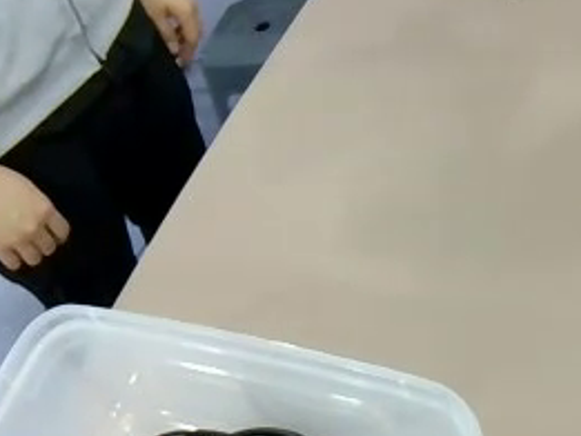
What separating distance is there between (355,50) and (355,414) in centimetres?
46.2

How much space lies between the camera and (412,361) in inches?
21.93

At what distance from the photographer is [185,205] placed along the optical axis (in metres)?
0.746

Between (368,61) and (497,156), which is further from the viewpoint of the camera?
(368,61)

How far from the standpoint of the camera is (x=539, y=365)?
52.1cm

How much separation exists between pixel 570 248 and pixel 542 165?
8.9 centimetres

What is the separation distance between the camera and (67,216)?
3.328ft

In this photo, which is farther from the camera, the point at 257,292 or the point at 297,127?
the point at 297,127

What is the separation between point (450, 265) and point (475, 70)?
0.759ft

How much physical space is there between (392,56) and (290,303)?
29.6cm

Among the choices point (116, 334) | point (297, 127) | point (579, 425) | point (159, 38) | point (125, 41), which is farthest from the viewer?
point (159, 38)

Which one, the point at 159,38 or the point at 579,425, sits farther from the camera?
the point at 159,38

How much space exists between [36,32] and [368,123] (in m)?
0.408

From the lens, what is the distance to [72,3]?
0.920 meters

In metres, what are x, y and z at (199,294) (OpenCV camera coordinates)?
(-0.077, 0.062, 0.670)

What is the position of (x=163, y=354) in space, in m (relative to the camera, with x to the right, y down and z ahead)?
(-0.083, 0.086, 0.516)

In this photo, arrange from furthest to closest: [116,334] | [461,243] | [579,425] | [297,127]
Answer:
[297,127]
[461,243]
[116,334]
[579,425]

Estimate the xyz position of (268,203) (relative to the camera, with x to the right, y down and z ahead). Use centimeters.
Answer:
(-2.0, -1.3, 71.2)

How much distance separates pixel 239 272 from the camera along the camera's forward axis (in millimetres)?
669

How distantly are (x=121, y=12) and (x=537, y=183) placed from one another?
0.614 metres

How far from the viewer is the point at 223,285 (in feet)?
2.191

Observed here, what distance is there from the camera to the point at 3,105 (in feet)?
2.908

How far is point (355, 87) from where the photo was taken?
77.7 cm
